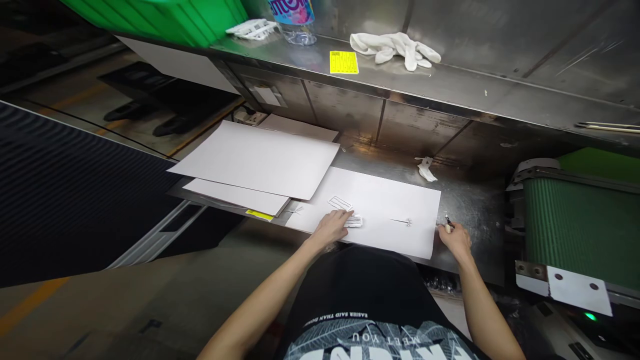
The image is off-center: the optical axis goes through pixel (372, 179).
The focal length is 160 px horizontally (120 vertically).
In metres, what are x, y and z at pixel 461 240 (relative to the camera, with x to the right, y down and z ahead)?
(0.242, 0.218, 0.430)

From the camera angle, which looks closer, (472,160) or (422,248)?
(422,248)

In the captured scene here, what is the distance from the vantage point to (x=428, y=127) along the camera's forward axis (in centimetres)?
52.1

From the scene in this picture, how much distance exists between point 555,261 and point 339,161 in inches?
27.66

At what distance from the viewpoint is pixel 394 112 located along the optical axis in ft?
1.630

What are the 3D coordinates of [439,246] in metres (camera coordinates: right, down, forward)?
(0.228, 0.299, 0.535)

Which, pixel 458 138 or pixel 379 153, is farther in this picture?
pixel 379 153

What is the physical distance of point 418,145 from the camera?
0.641 m

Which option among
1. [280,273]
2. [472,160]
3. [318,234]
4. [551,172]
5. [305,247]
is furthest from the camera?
[472,160]

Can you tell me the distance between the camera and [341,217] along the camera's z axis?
468 mm

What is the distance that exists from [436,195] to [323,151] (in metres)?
0.488

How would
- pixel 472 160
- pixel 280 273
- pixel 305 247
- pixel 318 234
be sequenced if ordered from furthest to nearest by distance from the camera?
1. pixel 472 160
2. pixel 318 234
3. pixel 305 247
4. pixel 280 273

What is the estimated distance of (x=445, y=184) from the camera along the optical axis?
65.3cm

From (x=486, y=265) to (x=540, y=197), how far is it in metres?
0.336

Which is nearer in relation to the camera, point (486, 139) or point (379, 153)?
point (486, 139)

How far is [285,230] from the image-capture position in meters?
1.160

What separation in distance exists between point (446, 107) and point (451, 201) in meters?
0.469

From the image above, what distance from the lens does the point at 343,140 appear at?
69.8cm

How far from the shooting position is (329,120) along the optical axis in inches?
25.21

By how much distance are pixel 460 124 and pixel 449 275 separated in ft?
2.378

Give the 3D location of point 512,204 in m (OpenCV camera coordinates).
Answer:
(0.552, 0.128, 0.624)

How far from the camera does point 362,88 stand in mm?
296

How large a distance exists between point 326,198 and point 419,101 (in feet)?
1.534
